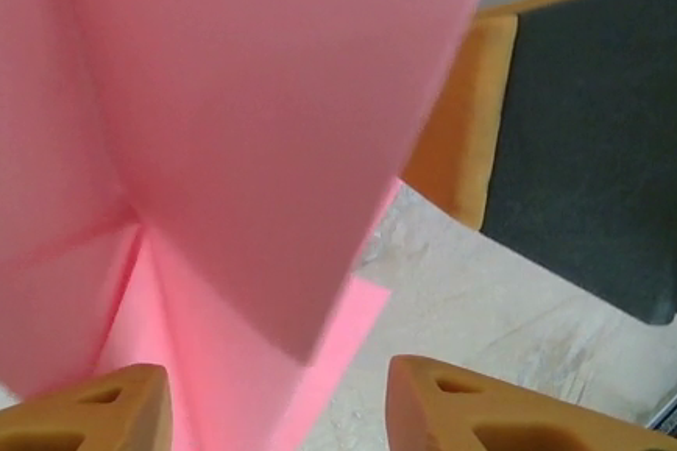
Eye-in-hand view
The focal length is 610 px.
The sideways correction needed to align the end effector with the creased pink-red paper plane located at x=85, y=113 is 3 centimeters to the left.
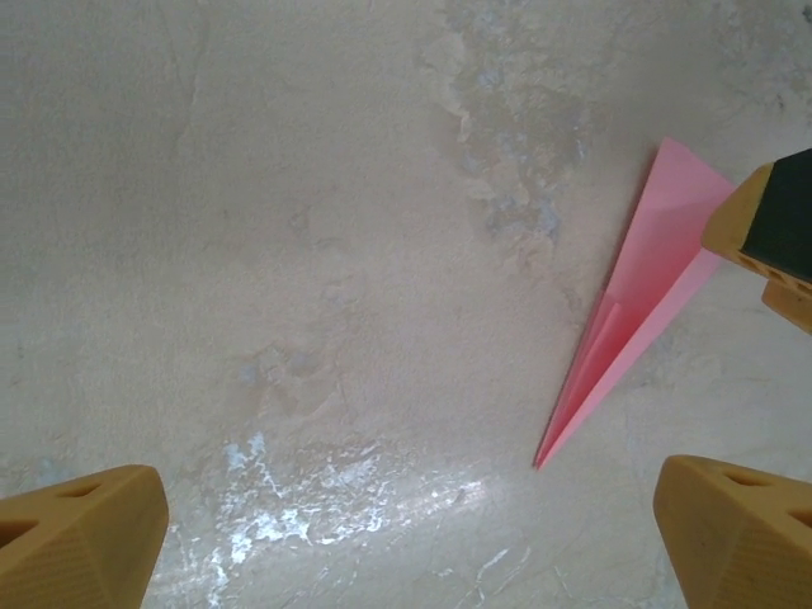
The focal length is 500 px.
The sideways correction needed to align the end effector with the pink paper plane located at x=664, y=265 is 15 centimeters to the right.
